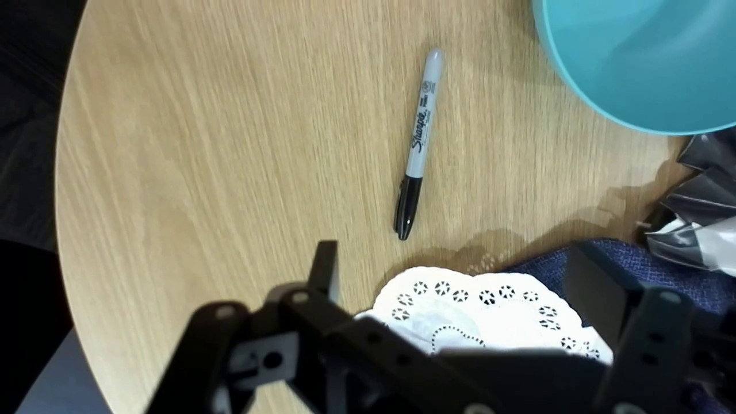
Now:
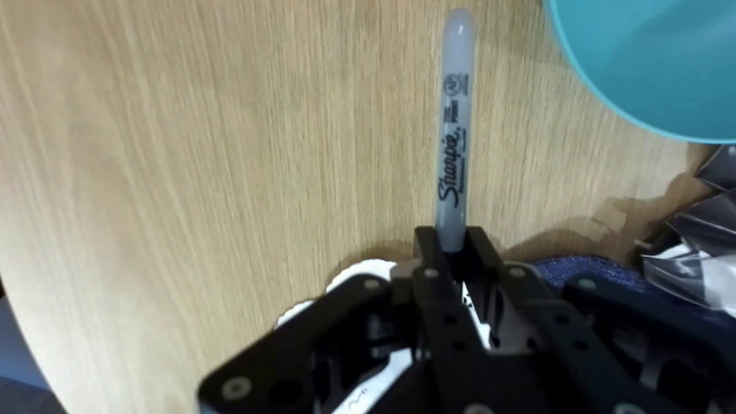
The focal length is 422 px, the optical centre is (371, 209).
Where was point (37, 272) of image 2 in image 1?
[110, 318]
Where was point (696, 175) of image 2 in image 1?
[677, 160]
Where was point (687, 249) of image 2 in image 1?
[682, 223]
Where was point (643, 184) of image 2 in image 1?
[636, 173]
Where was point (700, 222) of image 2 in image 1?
[687, 199]
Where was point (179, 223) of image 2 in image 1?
[240, 257]
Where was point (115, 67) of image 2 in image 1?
[181, 128]
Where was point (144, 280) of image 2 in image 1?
hidden
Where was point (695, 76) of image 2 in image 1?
[666, 81]
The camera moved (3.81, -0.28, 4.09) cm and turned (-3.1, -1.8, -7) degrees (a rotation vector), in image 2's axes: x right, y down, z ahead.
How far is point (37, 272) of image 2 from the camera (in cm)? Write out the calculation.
Match in image 1: (110, 318)
Lens distortion: small
Without the rotation = (110, 318) rotated by (3.1, 1.8, 7) degrees = (121, 262)
Shift in x = 121 − 37 = 84 px
Pixels from centre = 121 − 371 = -250 px
Depth = (focal length × move right − pixels from centre × move ahead) / shift = (422 × 3.81 − (-250) × 4.09) / 84 = (1607.82 − (-1022.5)) / 84 = 2630.32 / 84 = 31.3 cm
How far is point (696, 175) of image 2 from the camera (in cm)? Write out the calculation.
Match in image 1: (677, 160)
Lens distortion: small
Without the rotation = (677, 160) rotated by (3.1, 1.8, 7) degrees = (705, 175)
Shift in x = 705 − 696 = 9 px, too small to triangulate
Depth ≈ 26.0 cm
